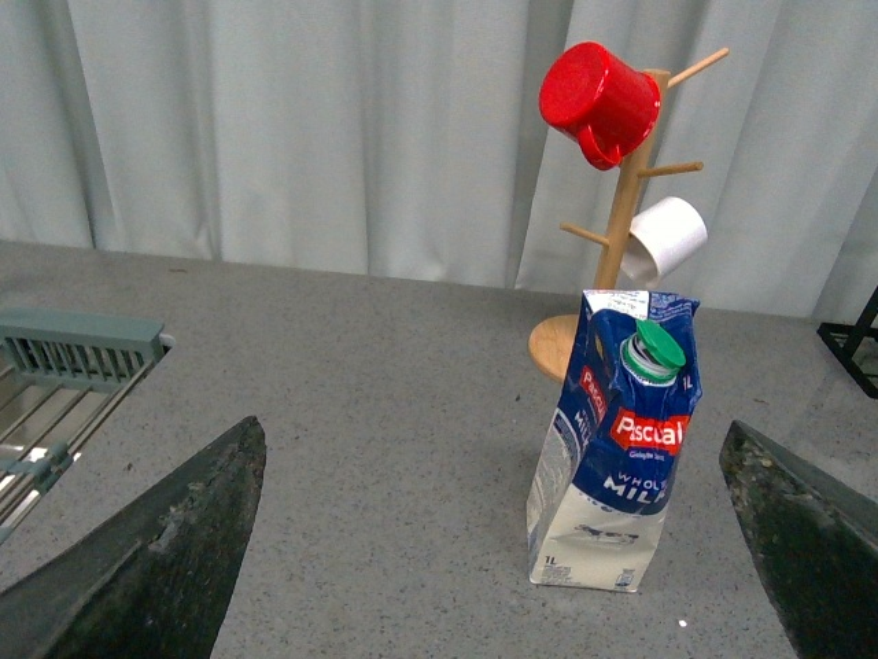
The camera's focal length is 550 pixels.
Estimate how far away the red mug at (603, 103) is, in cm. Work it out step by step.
Physical span ≈ 9.2 cm
Opposite edges: (557, 60), (643, 141)
Span in the image = √((643 - 557)² + (141 - 60)²) = 118 px
Distance = focal length · physical span / span in the image = 550 · 9.2 / 118 = 42.9 cm
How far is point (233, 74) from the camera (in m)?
0.610
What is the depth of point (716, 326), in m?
0.684
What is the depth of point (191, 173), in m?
0.691
